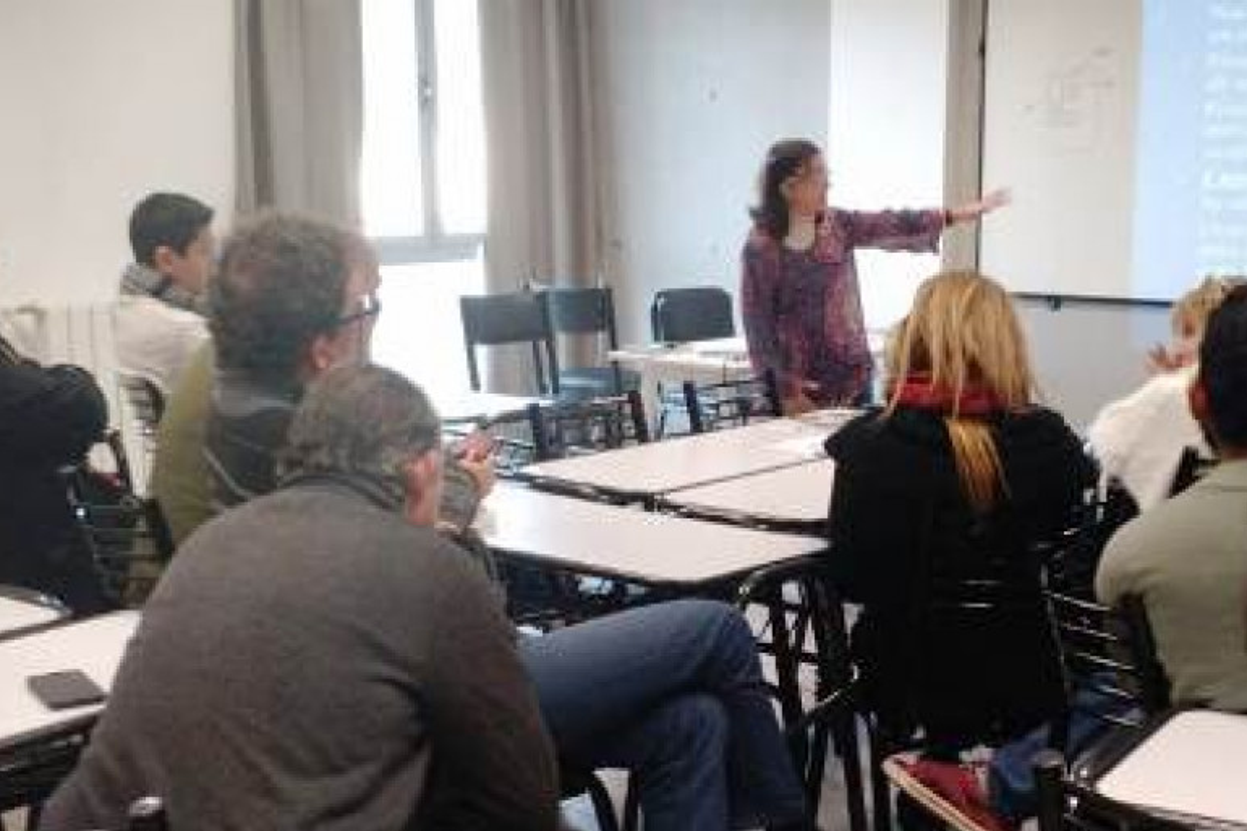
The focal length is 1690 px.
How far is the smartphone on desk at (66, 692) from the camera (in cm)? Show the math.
Edge pixels: (33, 697), (103, 686)
Real size: about 9.0 cm
Apparent size = sqrt((103 - 33)^2 + (697 - 686)^2) = 71 px
Distance = focal length * real size / apparent size = 1690 * 9.0 / 71 = 214.2 cm
